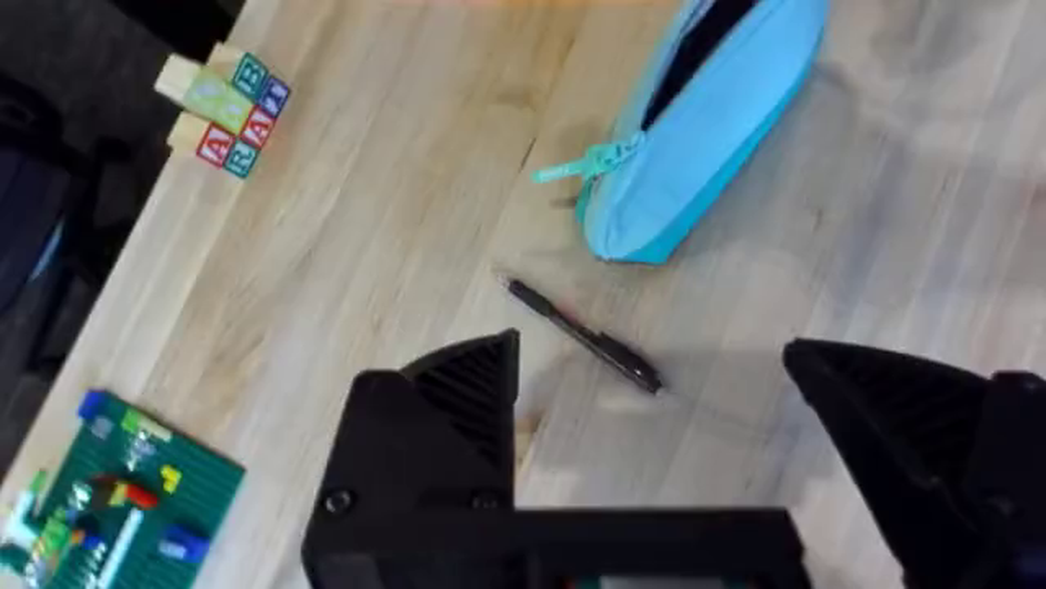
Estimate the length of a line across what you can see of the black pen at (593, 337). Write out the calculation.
True span ≈ 13.1 cm
Opposite edges: (510, 276), (662, 387)
Span in the image = √((662 - 510)² + (387 - 276)²) = 188 px
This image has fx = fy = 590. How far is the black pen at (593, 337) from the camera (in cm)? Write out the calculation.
Distance = focal length · true span / span in the image = 590 · 13.1 / 188 = 41.1 cm
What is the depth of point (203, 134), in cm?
45.9
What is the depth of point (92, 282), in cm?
145.1
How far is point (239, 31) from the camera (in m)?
0.545
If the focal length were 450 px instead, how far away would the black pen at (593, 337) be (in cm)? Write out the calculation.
Distance = focal length · true span / span in the image = 450 · 13.1 / 188 = 31.4 cm
